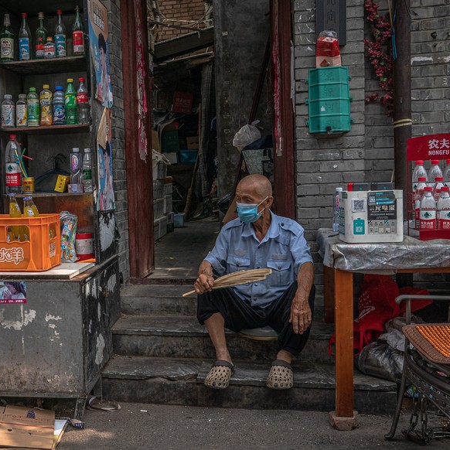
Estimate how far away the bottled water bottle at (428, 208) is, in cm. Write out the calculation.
Edge pixels: (428, 186), (427, 230)
Real size: about 27.7 cm
Size in pixels = sqrt((428 - 427)^2 + (230 - 186)^2) = 44 px
Focal length: about 550 px
Distance = focal length * real size / size in pixels = 550 * 27.7 / 44 = 346.2 cm
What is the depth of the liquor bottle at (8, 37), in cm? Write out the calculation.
Edge pixels: (6, 12), (7, 61)
Real size: about 38.3 cm
Size in pixels = sqrt((7 - 6)^2 + (61 - 12)^2) = 49 px
Distance = focal length * real size / size in pixels = 550 * 38.3 / 49 = 429.9 cm
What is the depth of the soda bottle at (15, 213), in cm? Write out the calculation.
Edge pixels: (13, 193), (13, 239)
Real size: about 32.1 cm
Size in pixels = 239 - 193 = 46 px
Distance = focal length * real size / size in pixels = 550 * 32.1 / 46 = 383.8 cm
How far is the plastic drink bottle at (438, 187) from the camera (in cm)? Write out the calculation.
Edge pixels: (441, 176), (435, 200)
Real size: about 15.4 cm
Size in pixels = sqrt((441 - 435)^2 + (200 - 176)^2) = 25 px
Distance = focal length * real size / size in pixels = 550 * 15.4 / 25 = 338.8 cm
